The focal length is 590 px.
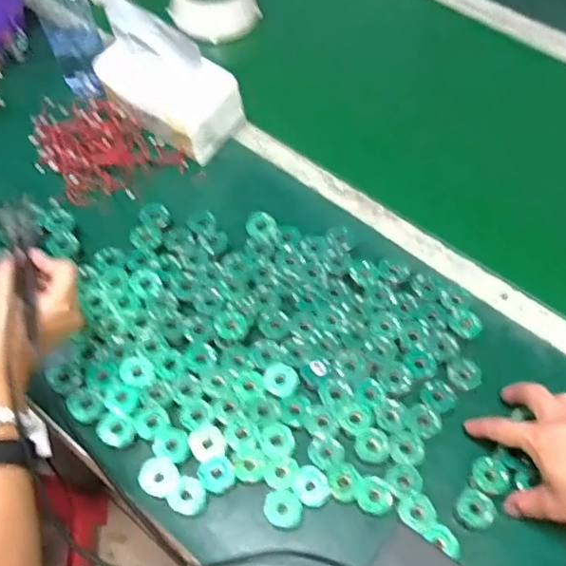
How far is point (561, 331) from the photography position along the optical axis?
0.632 metres

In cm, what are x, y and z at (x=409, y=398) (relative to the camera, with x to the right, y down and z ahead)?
(12.3, 11.2, 56.6)

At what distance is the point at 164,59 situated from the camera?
697 mm

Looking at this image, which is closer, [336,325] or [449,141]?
[336,325]

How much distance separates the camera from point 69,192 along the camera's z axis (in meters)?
0.726

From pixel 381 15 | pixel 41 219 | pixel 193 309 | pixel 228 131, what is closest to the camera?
pixel 193 309

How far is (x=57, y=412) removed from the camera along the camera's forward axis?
55.6 cm

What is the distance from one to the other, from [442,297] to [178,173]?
35.8 cm

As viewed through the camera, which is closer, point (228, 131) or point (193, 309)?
point (193, 309)

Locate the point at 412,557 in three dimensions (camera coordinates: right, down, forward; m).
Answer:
(0.102, 0.216, 0.450)

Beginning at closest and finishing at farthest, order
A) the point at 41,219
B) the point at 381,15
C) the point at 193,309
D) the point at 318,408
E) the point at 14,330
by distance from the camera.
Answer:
the point at 14,330, the point at 318,408, the point at 193,309, the point at 41,219, the point at 381,15

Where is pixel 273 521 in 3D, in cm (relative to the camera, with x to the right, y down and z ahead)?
(-0.9, 20.9, 50.3)

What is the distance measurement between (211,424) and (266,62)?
0.569m

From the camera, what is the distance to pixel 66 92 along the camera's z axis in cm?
81.9

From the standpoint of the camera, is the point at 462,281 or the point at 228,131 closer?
the point at 462,281

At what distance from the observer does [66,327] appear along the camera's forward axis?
50.4cm

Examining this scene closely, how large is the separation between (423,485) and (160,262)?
35.6 cm

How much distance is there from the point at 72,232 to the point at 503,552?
1.826 feet

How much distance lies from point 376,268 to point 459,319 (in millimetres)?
104

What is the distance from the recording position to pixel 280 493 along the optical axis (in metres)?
0.510

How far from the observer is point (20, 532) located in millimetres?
442

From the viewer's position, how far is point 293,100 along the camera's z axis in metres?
0.859

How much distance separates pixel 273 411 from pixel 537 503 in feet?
0.793
